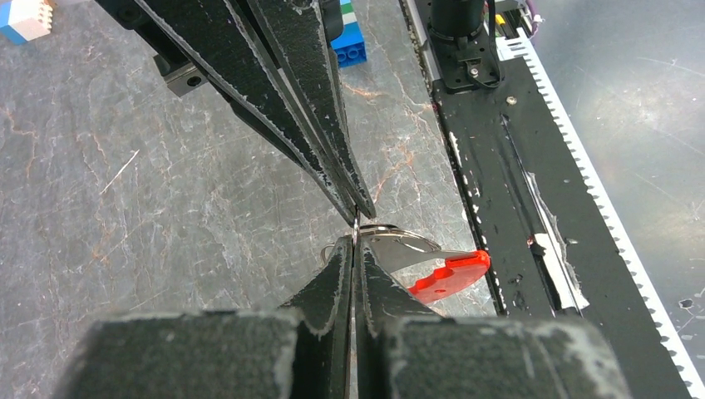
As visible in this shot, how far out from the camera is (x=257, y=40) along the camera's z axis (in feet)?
0.335

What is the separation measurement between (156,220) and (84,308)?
0.112m

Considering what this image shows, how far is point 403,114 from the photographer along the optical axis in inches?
16.51

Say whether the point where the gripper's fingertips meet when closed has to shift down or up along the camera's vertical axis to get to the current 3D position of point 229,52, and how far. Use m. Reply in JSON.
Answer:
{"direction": "up", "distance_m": 0.059}

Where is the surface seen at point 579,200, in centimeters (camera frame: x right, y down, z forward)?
(21.4, 0.0, 34.5)

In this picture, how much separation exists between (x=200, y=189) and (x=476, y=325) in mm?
427

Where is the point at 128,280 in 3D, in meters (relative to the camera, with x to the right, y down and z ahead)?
(-0.242, 0.084, 0.377)

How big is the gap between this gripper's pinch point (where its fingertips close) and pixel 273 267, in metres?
0.233

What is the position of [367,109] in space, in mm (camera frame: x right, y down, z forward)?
(12, -109, 429)

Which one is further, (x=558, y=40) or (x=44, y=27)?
(x=44, y=27)

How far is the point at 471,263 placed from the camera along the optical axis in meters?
0.181

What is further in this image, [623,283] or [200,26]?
[623,283]

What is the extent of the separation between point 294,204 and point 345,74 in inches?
7.31

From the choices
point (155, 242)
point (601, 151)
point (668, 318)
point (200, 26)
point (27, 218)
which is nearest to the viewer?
point (200, 26)

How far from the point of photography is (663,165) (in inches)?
13.76

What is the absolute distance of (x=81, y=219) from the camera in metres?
0.418

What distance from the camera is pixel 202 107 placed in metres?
0.467

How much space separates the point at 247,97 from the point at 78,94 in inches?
22.15

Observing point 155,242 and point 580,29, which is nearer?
point 155,242

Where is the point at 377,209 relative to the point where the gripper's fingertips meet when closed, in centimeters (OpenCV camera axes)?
(2.2, -0.9, 22.3)

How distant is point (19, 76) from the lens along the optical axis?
1.788 feet

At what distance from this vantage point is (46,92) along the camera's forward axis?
0.522 m

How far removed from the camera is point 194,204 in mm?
406

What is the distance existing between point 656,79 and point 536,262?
259 mm

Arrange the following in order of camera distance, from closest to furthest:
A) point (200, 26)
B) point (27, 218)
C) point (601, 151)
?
point (200, 26) < point (601, 151) < point (27, 218)

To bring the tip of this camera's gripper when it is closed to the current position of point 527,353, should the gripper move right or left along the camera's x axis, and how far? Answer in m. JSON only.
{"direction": "right", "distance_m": 0.017}

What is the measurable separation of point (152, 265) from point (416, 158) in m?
0.306
